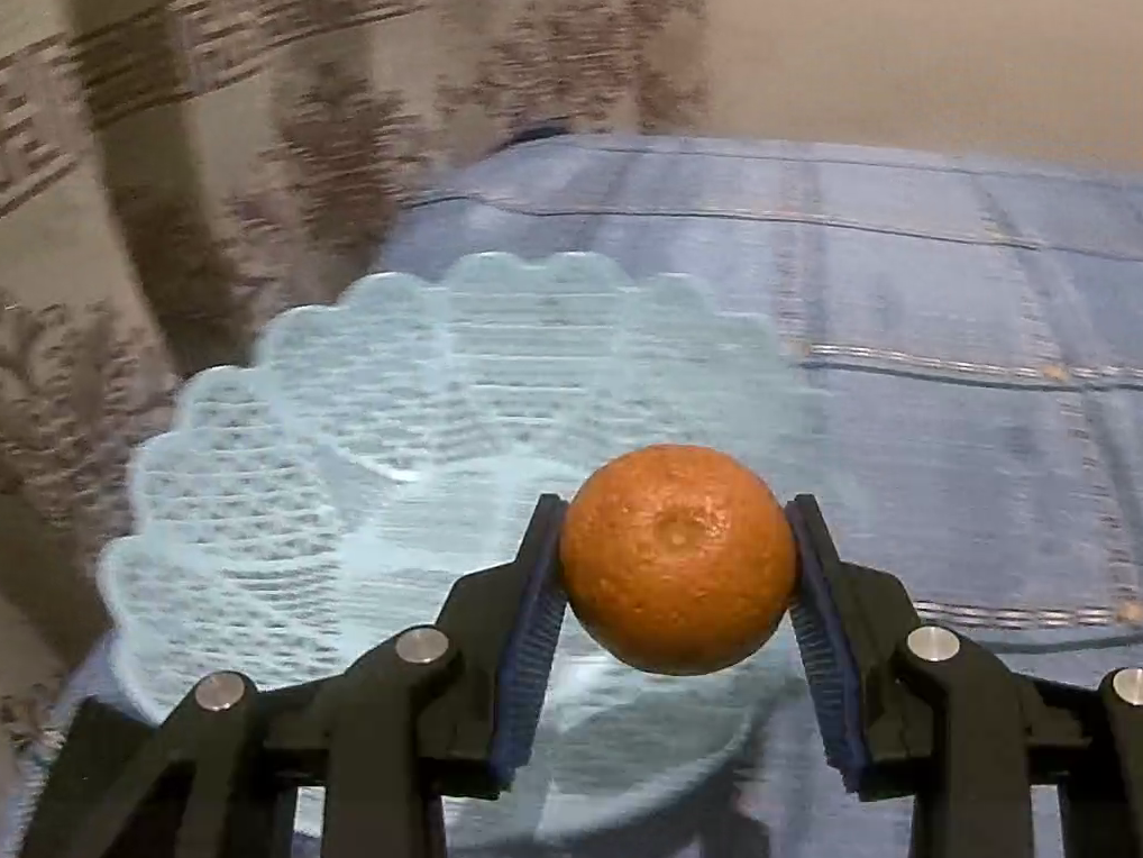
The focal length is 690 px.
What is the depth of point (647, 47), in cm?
103.7
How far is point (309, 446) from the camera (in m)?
0.224
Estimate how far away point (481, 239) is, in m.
0.381
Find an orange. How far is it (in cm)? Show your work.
Pixel: (676, 541)
Endpoints: (560, 559), (794, 559)
Span in the image = 794 - 560 = 234 px
True span ~ 3.5 cm
Depth = focal length * true span / span in the image = 690 * 3.5 / 234 = 10.3 cm
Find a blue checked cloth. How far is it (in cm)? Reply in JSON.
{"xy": [1018, 344], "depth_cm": 29.9}
